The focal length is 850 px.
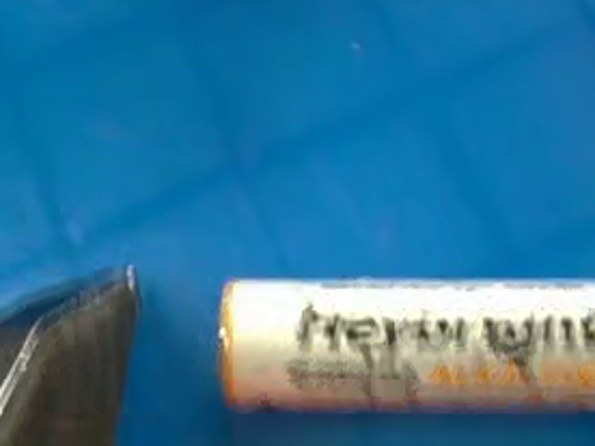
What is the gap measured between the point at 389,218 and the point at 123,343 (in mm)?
38

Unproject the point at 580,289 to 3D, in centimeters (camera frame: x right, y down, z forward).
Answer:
(3.3, 0.8, 9.9)

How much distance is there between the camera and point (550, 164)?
11.3 centimetres

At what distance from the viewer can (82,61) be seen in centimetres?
12.1

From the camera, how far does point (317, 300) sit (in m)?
0.098

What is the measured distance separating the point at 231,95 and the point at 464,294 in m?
0.043

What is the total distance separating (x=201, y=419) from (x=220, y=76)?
4.7 centimetres

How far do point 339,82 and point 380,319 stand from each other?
3.8cm

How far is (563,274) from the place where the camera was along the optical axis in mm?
107

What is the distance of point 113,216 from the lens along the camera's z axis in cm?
11.3

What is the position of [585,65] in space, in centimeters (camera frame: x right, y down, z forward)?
(4.0, -2.2, 11.8)

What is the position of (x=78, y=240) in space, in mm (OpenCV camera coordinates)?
(-29, 2, 112)

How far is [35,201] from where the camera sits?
0.114 meters

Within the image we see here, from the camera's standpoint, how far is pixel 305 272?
10.9 cm

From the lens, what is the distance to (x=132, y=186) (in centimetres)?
11.5

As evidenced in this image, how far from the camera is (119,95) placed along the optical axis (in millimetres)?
119

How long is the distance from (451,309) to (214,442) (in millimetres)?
33
